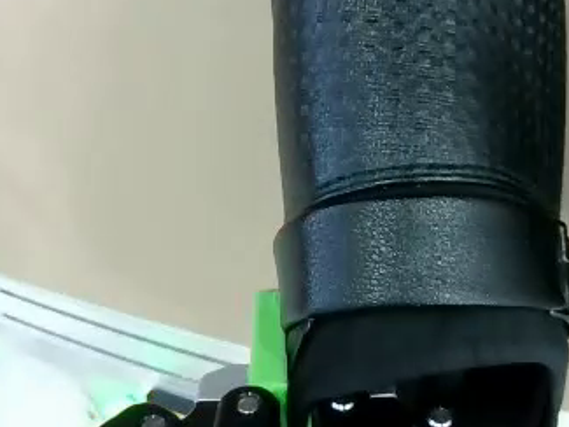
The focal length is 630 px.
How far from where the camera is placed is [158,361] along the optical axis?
22.20 inches

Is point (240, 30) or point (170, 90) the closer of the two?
point (240, 30)

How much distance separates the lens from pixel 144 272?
349mm

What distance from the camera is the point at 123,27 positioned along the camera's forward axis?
0.296 meters

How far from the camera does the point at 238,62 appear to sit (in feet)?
0.933

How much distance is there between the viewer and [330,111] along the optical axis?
0.120 meters

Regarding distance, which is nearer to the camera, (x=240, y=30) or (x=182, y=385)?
(x=240, y=30)

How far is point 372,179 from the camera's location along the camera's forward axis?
11.5 cm

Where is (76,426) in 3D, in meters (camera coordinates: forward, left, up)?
(0.574, 0.201, -0.209)

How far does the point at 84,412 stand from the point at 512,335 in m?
0.564

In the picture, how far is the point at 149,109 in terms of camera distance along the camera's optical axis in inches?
12.16

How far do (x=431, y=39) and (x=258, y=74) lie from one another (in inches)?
7.00

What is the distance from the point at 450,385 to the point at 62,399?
551 millimetres

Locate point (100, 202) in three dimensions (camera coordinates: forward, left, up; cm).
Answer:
(34.1, 10.1, 0.5)

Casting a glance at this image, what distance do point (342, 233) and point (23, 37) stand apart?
0.272 m

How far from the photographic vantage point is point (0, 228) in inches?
14.77

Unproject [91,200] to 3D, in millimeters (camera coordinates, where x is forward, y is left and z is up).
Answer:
(342, 107, 6)

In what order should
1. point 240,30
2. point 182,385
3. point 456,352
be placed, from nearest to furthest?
point 456,352, point 240,30, point 182,385

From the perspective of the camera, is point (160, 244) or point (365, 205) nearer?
point (365, 205)

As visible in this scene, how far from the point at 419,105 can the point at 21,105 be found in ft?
0.928

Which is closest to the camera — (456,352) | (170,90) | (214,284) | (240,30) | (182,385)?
(456,352)

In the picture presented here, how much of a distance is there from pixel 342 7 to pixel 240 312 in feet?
0.790

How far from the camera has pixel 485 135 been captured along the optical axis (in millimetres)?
114
